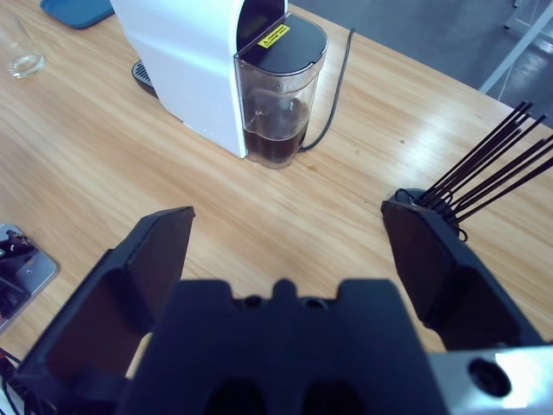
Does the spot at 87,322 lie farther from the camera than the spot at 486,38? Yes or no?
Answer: no
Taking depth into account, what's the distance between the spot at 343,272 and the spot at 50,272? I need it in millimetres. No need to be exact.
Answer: My estimate is 381 mm.
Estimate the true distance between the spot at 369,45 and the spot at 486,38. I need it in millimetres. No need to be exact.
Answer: Around 2248 mm.
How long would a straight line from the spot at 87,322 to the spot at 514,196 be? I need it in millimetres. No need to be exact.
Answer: About 567 mm.
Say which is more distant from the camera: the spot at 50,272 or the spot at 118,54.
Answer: The spot at 118,54 is the farther one.
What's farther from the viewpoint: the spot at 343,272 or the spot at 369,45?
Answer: It would be the spot at 369,45.
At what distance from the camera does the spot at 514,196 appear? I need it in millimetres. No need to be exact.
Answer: The spot at 514,196 sits about 422 mm away.
